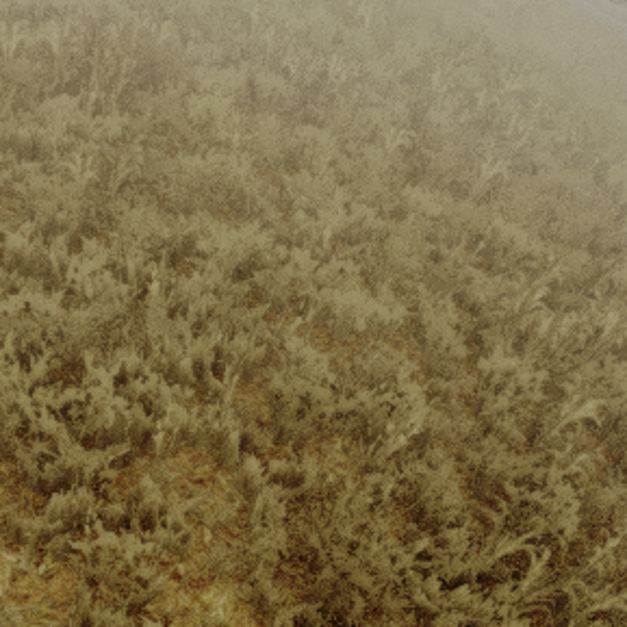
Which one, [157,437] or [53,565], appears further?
[157,437]

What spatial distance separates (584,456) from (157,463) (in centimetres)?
295

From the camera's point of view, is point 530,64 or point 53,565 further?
point 530,64

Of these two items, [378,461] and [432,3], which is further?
[432,3]

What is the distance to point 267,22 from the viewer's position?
9.17 m

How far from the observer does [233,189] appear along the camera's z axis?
22.2ft

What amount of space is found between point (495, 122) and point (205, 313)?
6.56 meters

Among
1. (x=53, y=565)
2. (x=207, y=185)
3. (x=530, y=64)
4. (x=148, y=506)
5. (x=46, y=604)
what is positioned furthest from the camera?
(x=530, y=64)

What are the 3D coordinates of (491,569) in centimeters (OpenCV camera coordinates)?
(114, 166, 438)

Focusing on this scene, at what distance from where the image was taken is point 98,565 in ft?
12.1

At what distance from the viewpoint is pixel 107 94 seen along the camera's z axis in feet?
22.9

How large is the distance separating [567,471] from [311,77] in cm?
561

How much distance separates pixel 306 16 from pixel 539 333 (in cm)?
624

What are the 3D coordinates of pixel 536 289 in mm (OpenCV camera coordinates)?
(1997, -194, 6278)

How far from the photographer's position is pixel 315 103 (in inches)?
347

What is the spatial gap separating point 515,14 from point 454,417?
37.4ft

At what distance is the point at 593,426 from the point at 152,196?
14.2 ft

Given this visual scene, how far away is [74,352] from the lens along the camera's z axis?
4583 mm

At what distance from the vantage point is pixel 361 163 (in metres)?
7.58

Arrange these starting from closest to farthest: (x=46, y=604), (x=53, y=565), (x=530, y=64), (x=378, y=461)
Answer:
(x=46, y=604) → (x=53, y=565) → (x=378, y=461) → (x=530, y=64)

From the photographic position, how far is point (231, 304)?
5.30 m

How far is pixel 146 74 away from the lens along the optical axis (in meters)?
7.62

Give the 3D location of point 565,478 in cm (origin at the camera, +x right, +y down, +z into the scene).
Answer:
(183, 121, 499)
